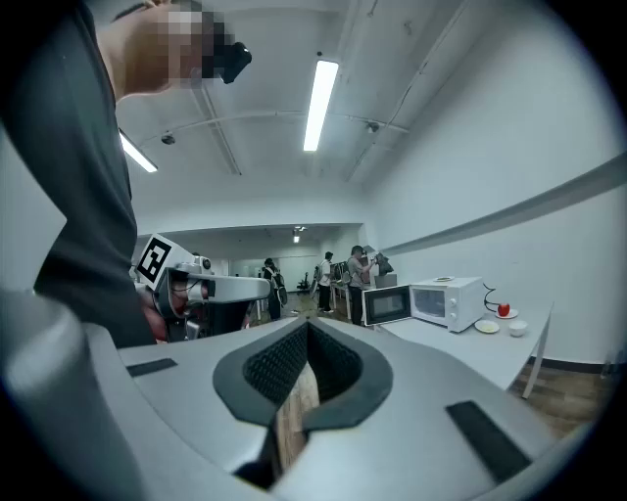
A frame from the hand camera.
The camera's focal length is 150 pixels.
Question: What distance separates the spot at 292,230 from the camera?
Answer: 18.0 ft.

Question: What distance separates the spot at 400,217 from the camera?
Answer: 7.3 ft.

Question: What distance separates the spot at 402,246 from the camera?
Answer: 7.9 ft.

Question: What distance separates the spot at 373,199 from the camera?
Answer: 9.6 ft.

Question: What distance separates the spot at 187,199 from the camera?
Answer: 8.9 ft.

